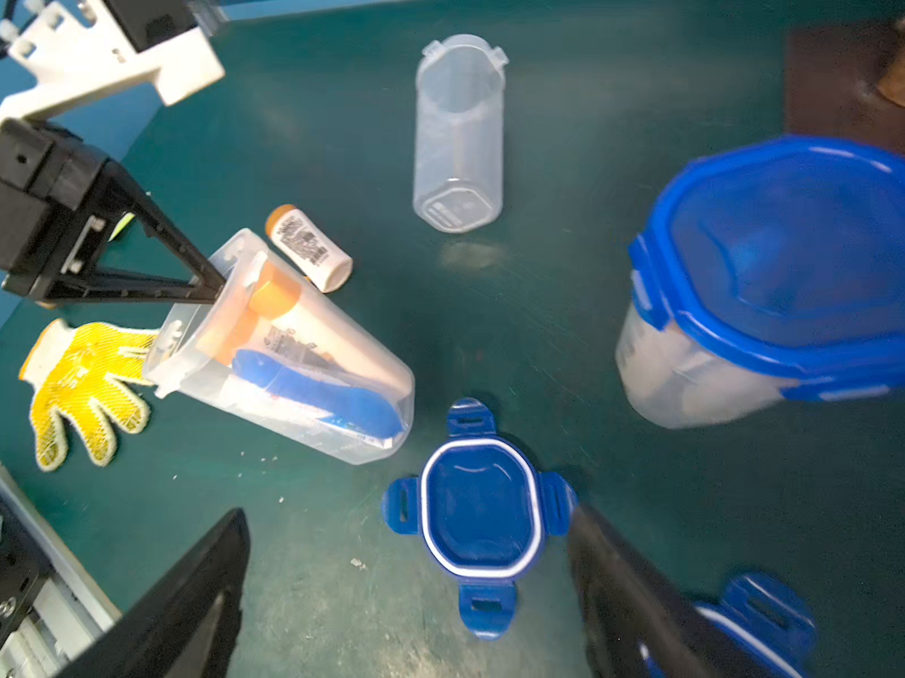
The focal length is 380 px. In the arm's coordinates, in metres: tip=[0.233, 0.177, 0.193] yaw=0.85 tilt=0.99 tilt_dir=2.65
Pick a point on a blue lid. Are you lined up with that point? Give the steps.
Blue lid: pixel (481, 528)
Spot straight below the gripper: (491, 534)
Offset right in the image ~ -0.006 m
Offset up in the image ~ 0.004 m
Image right, in the arm's axes = (cos(yaw), sin(yaw)) = (cos(0.85), sin(0.85)) = (0.660, 0.751)
Image up, in the arm's axes = (-sin(yaw), cos(yaw)) = (-0.751, 0.660)
Move = offset right * image right + offset up * image up = -0.006 * (0.660, 0.751) + 0.004 * (-0.751, 0.660) = (-0.007, -0.002) m
Target = tip + move = (0.233, 0.177) + (-0.007, -0.002) = (0.226, 0.175) m
Length of the move = sqrt((-0.007)**2 + (-0.002)**2) = 0.007 m
Lined up (within 0.02 m)? 0.007 < 0.02, so yes
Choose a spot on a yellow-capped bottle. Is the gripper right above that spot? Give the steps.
Yellow-capped bottle: pixel (276, 296)
Spot straight below the gripper: (491, 534)
Offset right in the image ~ -0.081 m
Offset up in the image ~ 0.099 m
Image right, in the arm's axes = (cos(yaw), sin(yaw)) = (cos(0.85), sin(0.85)) = (0.660, 0.751)
Image up, in the arm's axes = (-sin(yaw), cos(yaw)) = (-0.751, 0.660)
Move = offset right * image right + offset up * image up = -0.081 * (0.660, 0.751) + 0.099 * (-0.751, 0.660) = (-0.128, 0.005) m
Target = tip + move = (0.233, 0.177) + (-0.128, 0.005) = (0.105, 0.182) m
Length of the move = sqrt((-0.128)**2 + 0.005**2) = 0.128 m
Lined up (within 0.02 m)? 0.128 >= 0.02, so no
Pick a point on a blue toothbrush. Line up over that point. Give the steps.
Blue toothbrush: pixel (327, 390)
Spot straight below the gripper: (491, 534)
Offset right in the image ~ -0.074 m
Offset up in the image ~ 0.067 m
Image right, in the arm's axes = (cos(yaw), sin(yaw)) = (cos(0.85), sin(0.85)) = (0.660, 0.751)
Image up, in the arm's axes = (-sin(yaw), cos(yaw)) = (-0.751, 0.660)
Move = offset right * image right + offset up * image up = -0.074 * (0.660, 0.751) + 0.067 * (-0.751, 0.660) = (-0.099, -0.011) m
Target = tip + move = (0.233, 0.177) + (-0.099, -0.011) = (0.134, 0.166) m
Length of the move = sqrt((-0.099)**2 + (-0.011)**2) = 0.100 m
Already lined up (within 0.02 m)? 0.100 >= 0.02, so no
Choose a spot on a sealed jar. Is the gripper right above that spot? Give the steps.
Sealed jar: pixel (771, 281)
Spot straight below the gripper: (491, 534)
Offset right in the image ~ 0.120 m
Offset up in the image ~ 0.073 m
Image right, in the arm's axes = (cos(yaw), sin(yaw)) = (cos(0.85), sin(0.85)) = (0.660, 0.751)
Image up, in the arm's axes = (-sin(yaw), cos(yaw)) = (-0.751, 0.660)
Move = offset right * image right + offset up * image up = 0.120 * (0.660, 0.751) + 0.073 * (-0.751, 0.660) = (0.024, 0.138) m
Target = tip + move = (0.233, 0.177) + (0.024, 0.138) = (0.257, 0.315) m
Length of the move = sqrt(0.024**2 + 0.138**2) = 0.140 m
Lined up (within 0.02 m)? 0.140 >= 0.02, so no
